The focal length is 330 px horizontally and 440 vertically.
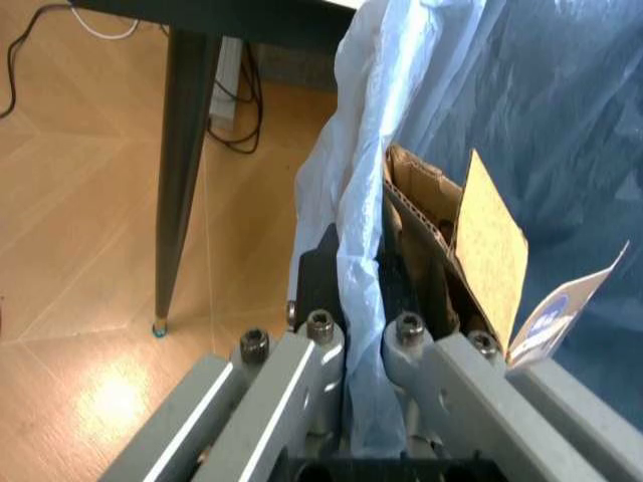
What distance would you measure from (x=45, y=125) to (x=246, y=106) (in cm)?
52.5

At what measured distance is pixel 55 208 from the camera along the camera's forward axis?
0.772 metres

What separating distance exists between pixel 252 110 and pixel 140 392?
0.686m

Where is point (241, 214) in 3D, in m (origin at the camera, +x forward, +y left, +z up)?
(0.943, 0.223, 0.061)

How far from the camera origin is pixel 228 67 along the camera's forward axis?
3.317ft

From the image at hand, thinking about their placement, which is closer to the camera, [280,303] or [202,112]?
[202,112]

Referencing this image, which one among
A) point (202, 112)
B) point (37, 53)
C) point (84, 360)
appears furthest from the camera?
point (37, 53)

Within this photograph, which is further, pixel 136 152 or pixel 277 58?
pixel 277 58

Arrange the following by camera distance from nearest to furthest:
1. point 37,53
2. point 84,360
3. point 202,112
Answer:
point 202,112, point 84,360, point 37,53

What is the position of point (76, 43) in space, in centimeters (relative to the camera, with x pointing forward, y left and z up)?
(90.5, 67.7, 41.8)

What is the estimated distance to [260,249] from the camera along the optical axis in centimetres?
93.4

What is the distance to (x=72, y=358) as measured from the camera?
2.293 feet

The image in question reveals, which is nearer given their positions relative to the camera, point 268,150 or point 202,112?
point 202,112

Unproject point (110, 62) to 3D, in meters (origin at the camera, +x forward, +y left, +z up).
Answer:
(0.924, 0.597, 0.386)

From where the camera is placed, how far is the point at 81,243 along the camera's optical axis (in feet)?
2.531

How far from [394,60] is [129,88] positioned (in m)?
1.033

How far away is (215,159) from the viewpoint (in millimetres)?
960

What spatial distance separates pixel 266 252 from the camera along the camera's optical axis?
938 mm

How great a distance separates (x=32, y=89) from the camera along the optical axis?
0.827 m

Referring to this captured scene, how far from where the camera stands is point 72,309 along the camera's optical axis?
0.727 m

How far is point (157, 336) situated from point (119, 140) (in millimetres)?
419

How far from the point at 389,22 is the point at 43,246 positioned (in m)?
0.910

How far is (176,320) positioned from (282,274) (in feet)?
0.960
